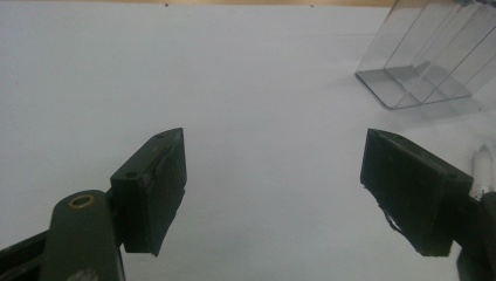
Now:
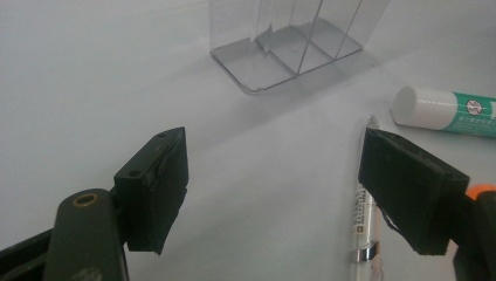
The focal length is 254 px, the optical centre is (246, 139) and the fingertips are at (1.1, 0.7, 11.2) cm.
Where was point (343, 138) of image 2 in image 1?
[459, 155]
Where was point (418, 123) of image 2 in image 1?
out of view
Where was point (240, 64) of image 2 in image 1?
[380, 86]
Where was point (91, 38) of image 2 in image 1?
[268, 46]
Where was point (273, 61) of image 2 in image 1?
[403, 90]
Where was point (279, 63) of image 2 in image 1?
[407, 92]
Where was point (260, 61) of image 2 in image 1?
[394, 87]
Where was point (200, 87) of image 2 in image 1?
[349, 96]
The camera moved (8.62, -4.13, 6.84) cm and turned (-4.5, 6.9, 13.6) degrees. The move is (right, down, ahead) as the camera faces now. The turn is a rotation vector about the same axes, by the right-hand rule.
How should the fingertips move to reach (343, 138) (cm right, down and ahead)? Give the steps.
Same point in image 1: (459, 155)
Lens distortion: small
Without the rotation = (459, 155) rotated by (4.5, -6.9, -13.6) degrees = (408, 92)
Shift in x = 408 - 343 = 65 px
Pixels from centre = 408 - 246 = 162 px
Depth = (focal length * move right - pixels from centre * move ahead) / shift = (254 * 8.62 - 162 * 6.84) / 65 = (2189.48 - 1108.08) / 65 = 1081.4 / 65 = 16.6 cm
Right of the camera = (x - centre x) * depth / focal length = (343 - 246) * 16.6 / 254 = 6.3 cm
Down from the camera = (y - centre y) * depth / focal length = (138 - 139) * 16.6 / 254 = -0.1 cm
Offset = (right, down, depth) - fingertips = (6.3, -0.1, 16.6) - (1.1, 0.7, 11.2) = (5.2, -0.8, 5.4) cm
Between the fingers? no
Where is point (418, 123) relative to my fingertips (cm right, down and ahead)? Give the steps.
Same point in image 1: out of view, so can't triangulate
Depth: about 16.0 cm
Right of the camera = (x - centre x) * depth / focal length = (418 - 246) * 16.0 / 254 = 10.8 cm
Down from the camera = (y - centre y) * depth / focal length = (123 - 139) * 16.0 / 254 = -1.0 cm
Offset = (right, down, depth) - fingertips = (10.8, -1.0, 16.0) - (1.1, 0.7, 11.2) = (9.7, -1.7, 4.8) cm
Between the fingers? no
